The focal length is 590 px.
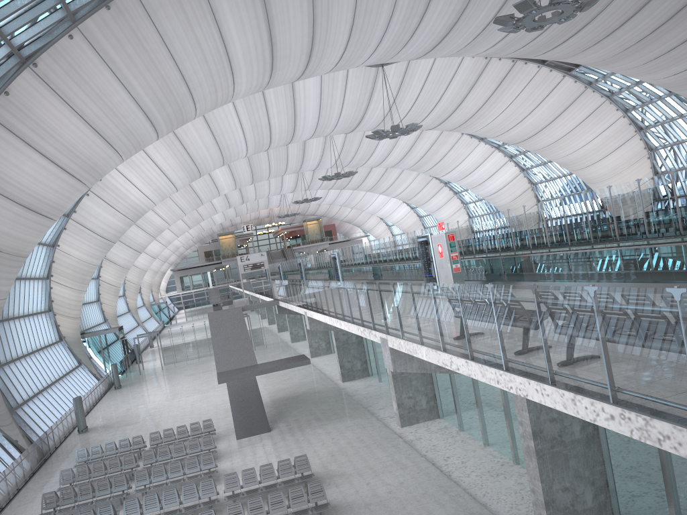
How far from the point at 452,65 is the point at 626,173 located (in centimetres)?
2026

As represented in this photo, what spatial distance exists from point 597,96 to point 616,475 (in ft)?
135

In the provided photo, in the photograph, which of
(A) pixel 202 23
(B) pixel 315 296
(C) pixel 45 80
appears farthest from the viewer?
(A) pixel 202 23

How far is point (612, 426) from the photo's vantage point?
5308 millimetres

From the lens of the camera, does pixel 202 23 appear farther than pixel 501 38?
No

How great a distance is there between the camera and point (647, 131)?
4861 cm

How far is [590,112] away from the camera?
48.4 m

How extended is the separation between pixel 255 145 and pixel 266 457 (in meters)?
29.7

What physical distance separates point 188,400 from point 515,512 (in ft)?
78.4

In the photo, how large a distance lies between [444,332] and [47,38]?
60.8ft

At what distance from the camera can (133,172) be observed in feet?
132

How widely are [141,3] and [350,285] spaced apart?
1419cm

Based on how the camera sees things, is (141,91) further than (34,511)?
Yes

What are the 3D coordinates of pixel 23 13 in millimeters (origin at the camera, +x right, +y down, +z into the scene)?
(-9923, -7591, 18468)

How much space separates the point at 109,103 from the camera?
78.5ft

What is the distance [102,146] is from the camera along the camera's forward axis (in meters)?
25.7

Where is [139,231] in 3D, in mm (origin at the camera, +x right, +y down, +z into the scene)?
(-20513, -2594, 59742)

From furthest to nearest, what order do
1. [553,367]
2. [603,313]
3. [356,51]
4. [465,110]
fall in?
[465,110]
[356,51]
[553,367]
[603,313]

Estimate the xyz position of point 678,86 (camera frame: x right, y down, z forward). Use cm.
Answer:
(2121, -1085, 3766)

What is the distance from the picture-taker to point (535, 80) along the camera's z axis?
150 feet

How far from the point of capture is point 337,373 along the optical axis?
3465 centimetres

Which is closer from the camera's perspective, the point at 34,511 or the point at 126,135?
the point at 34,511

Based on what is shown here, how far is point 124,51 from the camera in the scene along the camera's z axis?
73.8 feet
